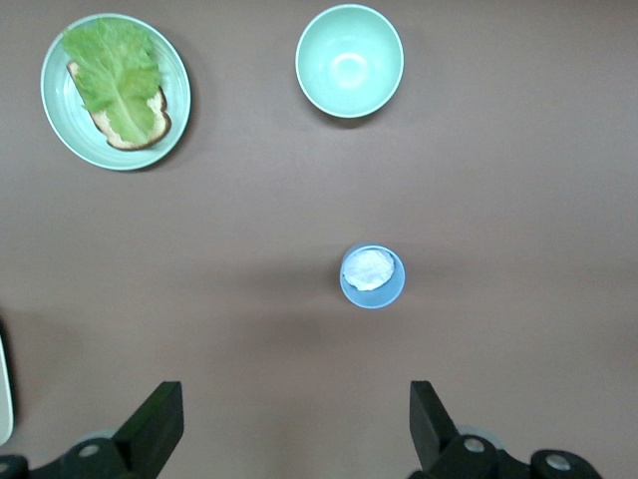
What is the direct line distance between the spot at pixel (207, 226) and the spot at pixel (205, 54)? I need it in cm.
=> 23.6 centimeters
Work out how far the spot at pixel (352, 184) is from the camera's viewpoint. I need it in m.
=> 0.551 meters
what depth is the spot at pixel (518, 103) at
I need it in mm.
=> 533 millimeters
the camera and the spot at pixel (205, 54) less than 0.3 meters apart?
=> no
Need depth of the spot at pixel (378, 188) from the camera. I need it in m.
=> 0.551 meters
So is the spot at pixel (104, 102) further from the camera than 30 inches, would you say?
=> no
